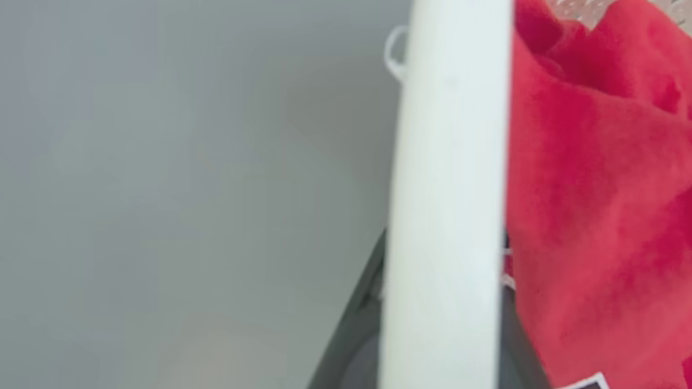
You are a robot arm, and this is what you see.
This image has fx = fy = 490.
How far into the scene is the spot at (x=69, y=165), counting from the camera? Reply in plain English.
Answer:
The estimated depth of the spot at (x=69, y=165) from the camera is 21.8 centimetres.
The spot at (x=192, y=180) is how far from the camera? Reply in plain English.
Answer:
In camera coordinates, the spot at (x=192, y=180) has a depth of 21.8 centimetres.
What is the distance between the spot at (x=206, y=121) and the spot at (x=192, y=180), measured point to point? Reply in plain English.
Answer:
distance from the spot at (x=206, y=121) to the spot at (x=192, y=180) is roughly 2.6 centimetres
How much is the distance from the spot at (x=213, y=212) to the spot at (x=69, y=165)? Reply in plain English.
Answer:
The spot at (x=213, y=212) and the spot at (x=69, y=165) are 6.1 centimetres apart.
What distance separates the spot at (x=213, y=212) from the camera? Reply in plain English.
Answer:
Looking through the camera, the spot at (x=213, y=212) is about 21.7 centimetres away.
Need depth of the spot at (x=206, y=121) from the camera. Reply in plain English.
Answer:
Relative to the camera, the spot at (x=206, y=121) sits at a depth of 21.9 centimetres.
